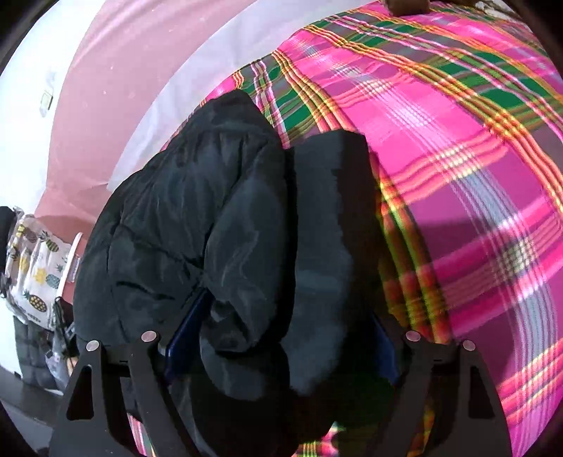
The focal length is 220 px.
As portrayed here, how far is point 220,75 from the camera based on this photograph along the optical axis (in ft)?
1.766

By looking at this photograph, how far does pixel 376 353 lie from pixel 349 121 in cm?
18.4

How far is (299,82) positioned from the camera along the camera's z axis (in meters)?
0.278

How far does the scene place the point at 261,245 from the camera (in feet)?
0.321

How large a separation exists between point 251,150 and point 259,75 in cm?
44.5

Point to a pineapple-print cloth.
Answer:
[35,267]

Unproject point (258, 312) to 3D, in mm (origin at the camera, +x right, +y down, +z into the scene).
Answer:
(-9, 33, 89)

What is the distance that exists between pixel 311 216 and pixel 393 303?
0.201 ft

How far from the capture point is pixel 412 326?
0.274 feet

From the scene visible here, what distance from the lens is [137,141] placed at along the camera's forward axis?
0.683 meters

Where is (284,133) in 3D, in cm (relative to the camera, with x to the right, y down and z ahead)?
(0.6, -12.0, 23.2)

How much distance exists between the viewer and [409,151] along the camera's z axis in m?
0.123

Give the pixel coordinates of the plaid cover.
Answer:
(475, 176)

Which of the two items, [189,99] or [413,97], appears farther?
[189,99]

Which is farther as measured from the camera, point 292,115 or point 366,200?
point 292,115

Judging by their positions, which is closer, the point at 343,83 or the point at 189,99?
the point at 343,83

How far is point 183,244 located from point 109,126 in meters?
0.892

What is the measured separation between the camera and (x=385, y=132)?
14.2 centimetres

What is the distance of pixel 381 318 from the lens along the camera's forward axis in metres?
0.080
